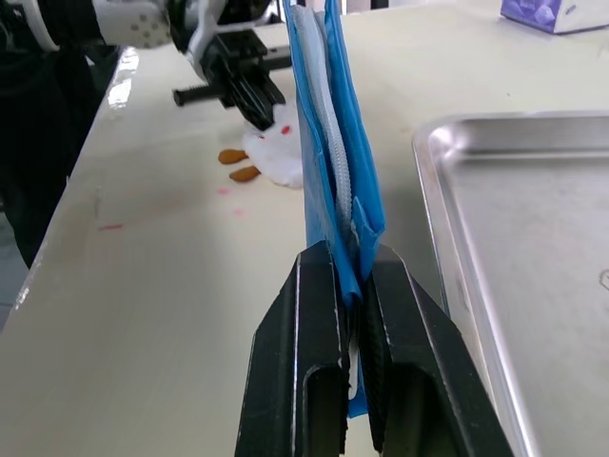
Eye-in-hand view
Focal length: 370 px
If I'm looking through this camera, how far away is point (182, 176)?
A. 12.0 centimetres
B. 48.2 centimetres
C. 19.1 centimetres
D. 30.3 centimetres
D. 30.3 centimetres
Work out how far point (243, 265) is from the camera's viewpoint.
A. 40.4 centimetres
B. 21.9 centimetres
B. 21.9 centimetres
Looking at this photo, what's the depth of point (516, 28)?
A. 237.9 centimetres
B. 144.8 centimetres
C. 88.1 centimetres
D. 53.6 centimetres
D. 53.6 centimetres
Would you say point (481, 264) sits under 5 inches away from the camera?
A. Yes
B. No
B. No
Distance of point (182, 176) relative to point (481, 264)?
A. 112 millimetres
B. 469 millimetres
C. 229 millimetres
C. 229 millimetres
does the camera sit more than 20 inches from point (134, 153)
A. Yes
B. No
B. No
